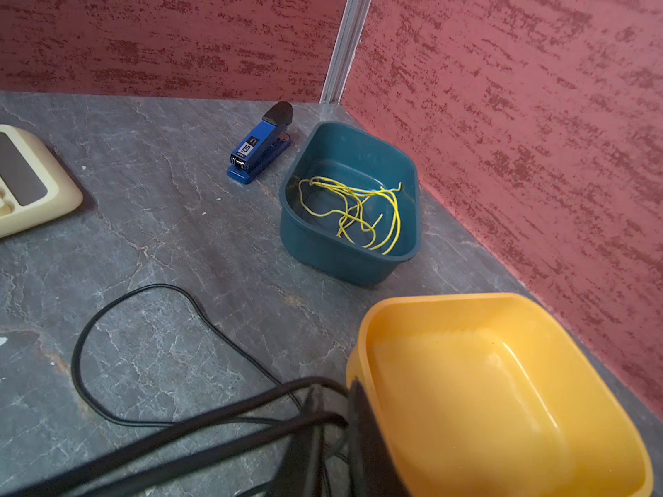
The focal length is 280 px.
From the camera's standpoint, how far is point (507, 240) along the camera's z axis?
1.533ft

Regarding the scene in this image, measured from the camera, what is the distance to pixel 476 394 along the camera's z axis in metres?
0.29

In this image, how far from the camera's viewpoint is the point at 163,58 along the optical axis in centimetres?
46.3

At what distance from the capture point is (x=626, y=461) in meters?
0.24

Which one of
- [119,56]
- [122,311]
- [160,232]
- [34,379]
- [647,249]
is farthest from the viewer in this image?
[119,56]

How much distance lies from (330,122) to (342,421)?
0.39 m

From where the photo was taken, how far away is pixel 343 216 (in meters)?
0.38

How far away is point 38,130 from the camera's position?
12.69 inches

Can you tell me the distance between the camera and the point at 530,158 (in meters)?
0.41

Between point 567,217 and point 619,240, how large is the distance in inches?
2.36

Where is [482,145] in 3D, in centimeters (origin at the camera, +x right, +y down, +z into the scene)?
(25.0, -16.0, 46.1)

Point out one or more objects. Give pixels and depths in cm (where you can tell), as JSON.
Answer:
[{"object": "teal tray", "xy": [347, 261], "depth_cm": 29.4}, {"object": "thin yellow wire", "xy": [396, 223]}, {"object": "cream calculator", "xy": [3, 181], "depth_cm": 24.7}, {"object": "blue stapler", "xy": [258, 148], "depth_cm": 37.2}]

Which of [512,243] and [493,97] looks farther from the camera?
[512,243]

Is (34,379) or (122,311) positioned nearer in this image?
(34,379)

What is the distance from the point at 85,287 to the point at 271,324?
0.16 m

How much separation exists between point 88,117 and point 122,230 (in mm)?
199

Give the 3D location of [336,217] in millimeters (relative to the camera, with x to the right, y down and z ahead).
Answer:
(7, -40, 386)

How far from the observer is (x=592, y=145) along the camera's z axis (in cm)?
35.5
